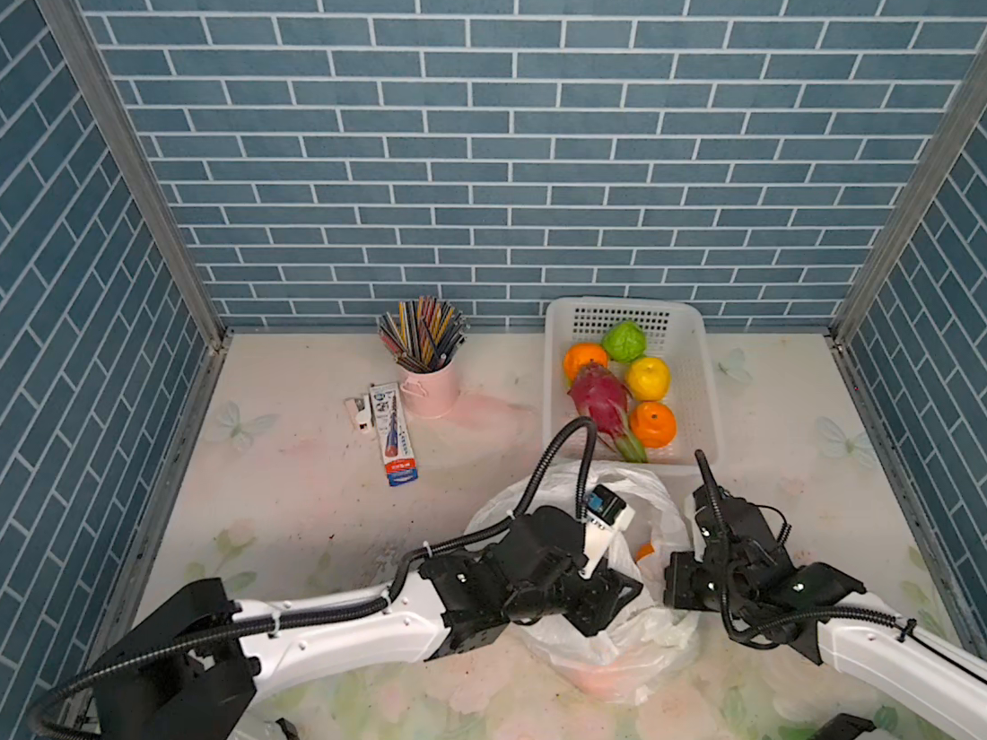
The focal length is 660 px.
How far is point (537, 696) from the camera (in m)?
0.830
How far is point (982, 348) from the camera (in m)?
0.922
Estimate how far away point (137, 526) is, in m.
1.023
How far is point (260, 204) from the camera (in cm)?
106.2
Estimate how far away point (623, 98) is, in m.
0.930
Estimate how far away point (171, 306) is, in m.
1.138
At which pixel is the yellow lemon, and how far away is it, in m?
(648, 376), 1.080 m
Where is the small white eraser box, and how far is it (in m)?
(360, 415), 1.082 m
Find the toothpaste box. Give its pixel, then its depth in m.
(392, 426), 1.079 m
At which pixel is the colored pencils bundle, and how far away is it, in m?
(422, 334), 1.055 m
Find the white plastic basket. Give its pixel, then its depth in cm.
(676, 332), 116.1 cm
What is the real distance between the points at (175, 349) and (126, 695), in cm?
81.8
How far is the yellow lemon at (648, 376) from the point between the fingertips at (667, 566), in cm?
33.1
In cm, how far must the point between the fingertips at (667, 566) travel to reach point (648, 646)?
11.2
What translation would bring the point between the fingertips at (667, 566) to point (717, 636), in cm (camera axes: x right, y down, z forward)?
6.9, 9.5, 0.8
